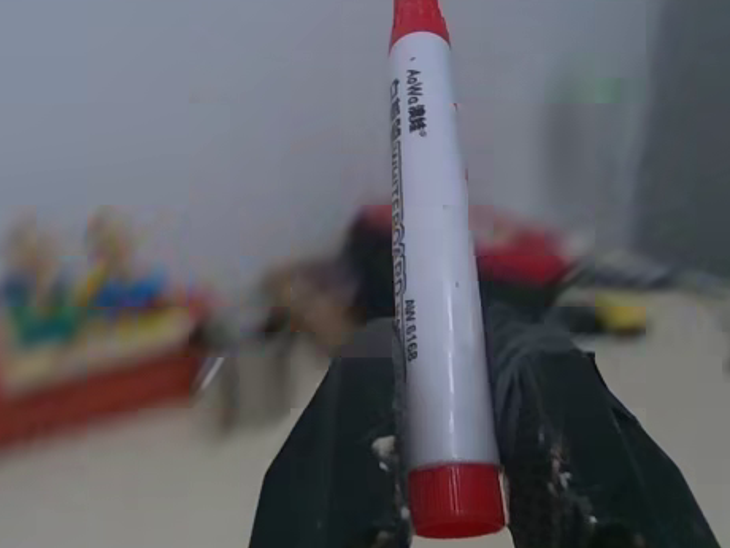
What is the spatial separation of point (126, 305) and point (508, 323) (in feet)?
1.50

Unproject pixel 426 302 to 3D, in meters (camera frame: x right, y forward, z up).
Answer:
(0.009, 0.096, -0.004)

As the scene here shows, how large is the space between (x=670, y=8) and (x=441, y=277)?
97.2cm

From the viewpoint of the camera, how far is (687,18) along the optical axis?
0.88 metres

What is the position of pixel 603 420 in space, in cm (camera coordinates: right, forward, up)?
(2.6, 6.7, -1.6)

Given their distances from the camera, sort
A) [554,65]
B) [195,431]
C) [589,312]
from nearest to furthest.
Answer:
[195,431] < [589,312] < [554,65]

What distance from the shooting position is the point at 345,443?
0.215 feet

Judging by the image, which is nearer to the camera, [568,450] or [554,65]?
[568,450]

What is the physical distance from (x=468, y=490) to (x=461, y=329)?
0.02 metres

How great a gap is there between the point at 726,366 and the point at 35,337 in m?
0.54

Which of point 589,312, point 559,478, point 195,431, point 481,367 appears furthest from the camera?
point 589,312

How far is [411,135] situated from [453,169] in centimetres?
1.0

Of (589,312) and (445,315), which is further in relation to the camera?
(589,312)

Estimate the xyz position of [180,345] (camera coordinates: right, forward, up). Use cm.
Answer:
(-13.6, 46.6, -5.3)

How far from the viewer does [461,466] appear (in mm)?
80

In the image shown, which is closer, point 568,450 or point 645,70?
point 568,450

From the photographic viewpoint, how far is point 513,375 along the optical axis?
8.2cm

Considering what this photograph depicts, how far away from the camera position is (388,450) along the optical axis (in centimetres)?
6.5

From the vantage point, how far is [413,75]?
0.12 metres

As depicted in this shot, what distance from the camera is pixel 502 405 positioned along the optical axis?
85mm

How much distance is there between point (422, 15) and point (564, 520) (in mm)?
108

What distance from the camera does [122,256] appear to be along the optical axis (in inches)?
20.89

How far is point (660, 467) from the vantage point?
0.204 feet
